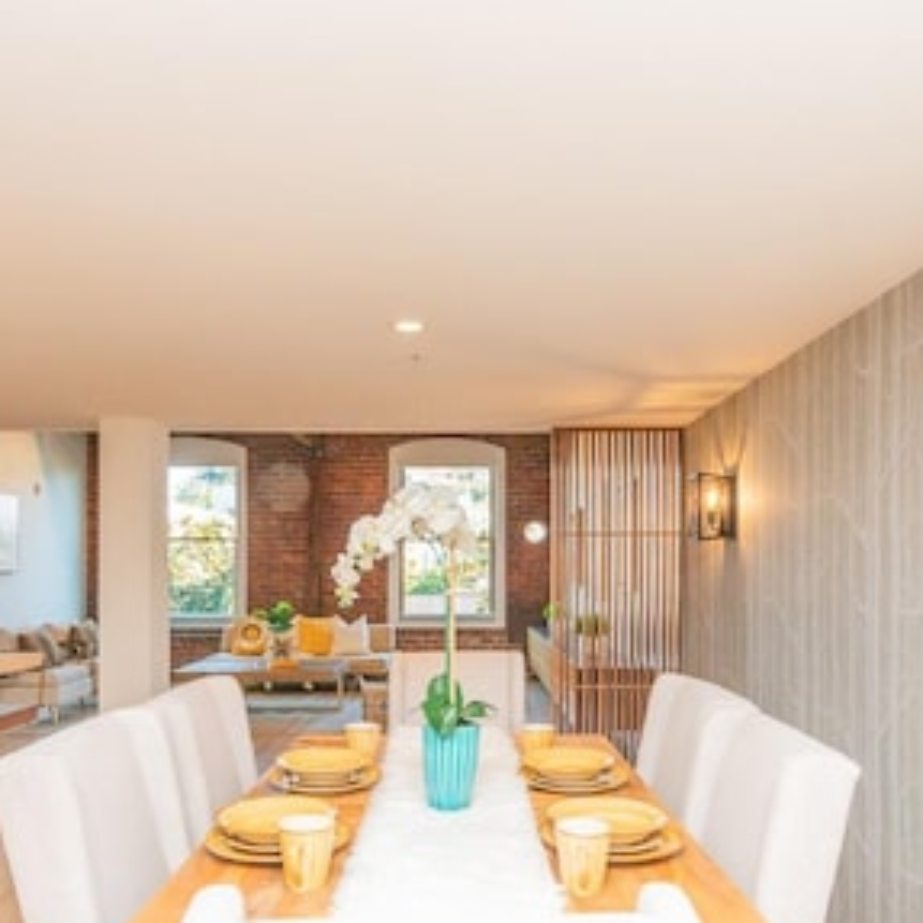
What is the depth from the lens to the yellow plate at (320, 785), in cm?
244.3
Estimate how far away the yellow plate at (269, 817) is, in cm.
201.9
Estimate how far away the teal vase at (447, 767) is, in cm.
220.5
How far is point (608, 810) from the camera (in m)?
2.051
